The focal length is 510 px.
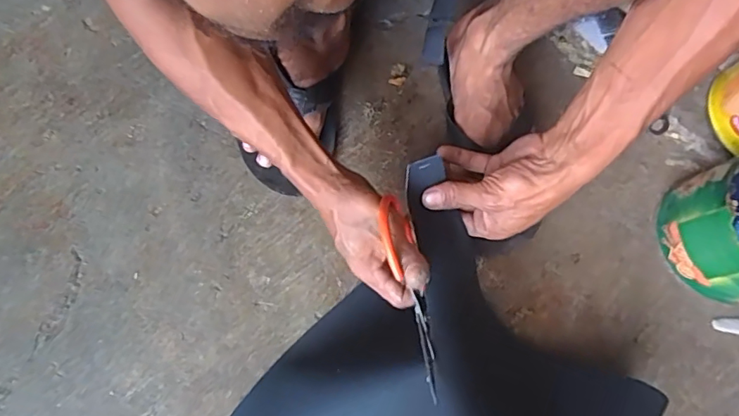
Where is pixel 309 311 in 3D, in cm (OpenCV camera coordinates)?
(-6.6, 10.8, 53.4)

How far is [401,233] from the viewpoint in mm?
438

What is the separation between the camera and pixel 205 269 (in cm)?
52.9

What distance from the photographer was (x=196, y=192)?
54.8cm

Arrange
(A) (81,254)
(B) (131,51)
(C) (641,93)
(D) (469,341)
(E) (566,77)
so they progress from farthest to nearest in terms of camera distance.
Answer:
(E) (566,77) → (B) (131,51) → (A) (81,254) → (D) (469,341) → (C) (641,93)

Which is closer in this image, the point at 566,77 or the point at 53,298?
the point at 53,298

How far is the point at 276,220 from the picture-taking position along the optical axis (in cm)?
55.4

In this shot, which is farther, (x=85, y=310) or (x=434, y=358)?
(x=85, y=310)

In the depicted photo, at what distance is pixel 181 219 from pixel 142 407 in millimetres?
194

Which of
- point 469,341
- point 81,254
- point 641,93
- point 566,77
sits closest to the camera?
point 641,93

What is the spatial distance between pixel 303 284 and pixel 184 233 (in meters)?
0.14

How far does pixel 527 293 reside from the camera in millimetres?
580

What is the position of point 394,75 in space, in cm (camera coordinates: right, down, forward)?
(2.7, -16.1, 63.1)

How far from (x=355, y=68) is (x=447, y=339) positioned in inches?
13.53

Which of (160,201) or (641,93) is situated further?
(160,201)

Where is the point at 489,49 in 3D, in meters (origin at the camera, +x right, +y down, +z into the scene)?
(0.118, -0.161, 0.537)

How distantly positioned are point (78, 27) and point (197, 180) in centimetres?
24.7

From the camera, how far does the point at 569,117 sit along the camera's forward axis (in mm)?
446

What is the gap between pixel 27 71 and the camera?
0.55 m

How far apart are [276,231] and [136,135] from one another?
19.4 centimetres

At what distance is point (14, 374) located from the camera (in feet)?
1.55

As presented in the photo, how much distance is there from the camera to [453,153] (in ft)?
1.70

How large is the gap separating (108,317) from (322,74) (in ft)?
1.12
